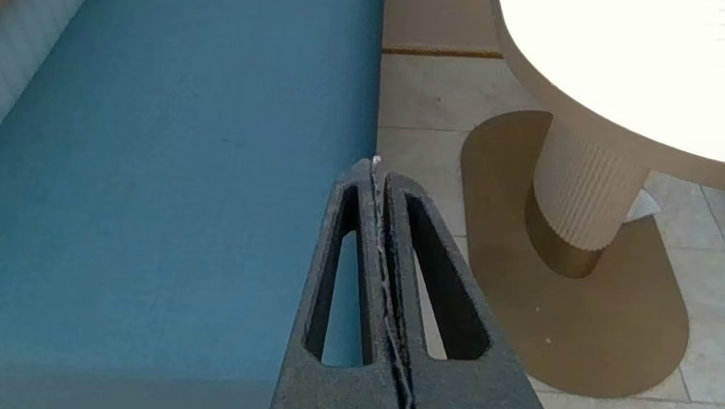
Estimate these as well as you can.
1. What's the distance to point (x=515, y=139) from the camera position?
It's 57.3 inches away.
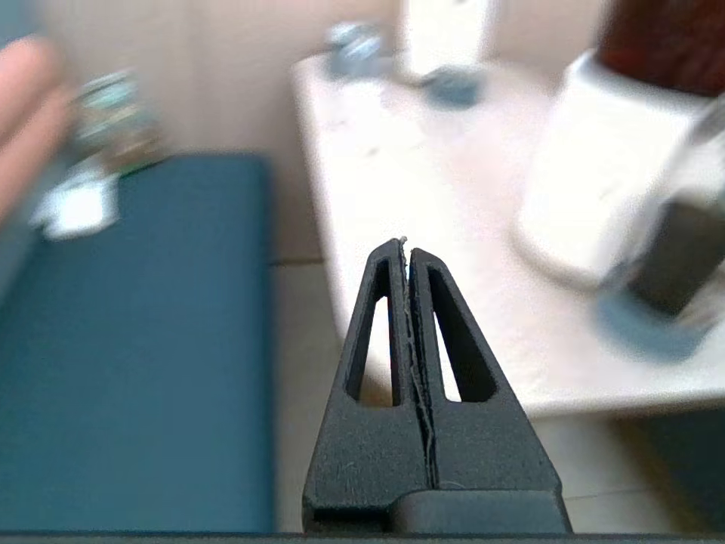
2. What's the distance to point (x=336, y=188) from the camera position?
It's 31.4 inches away.
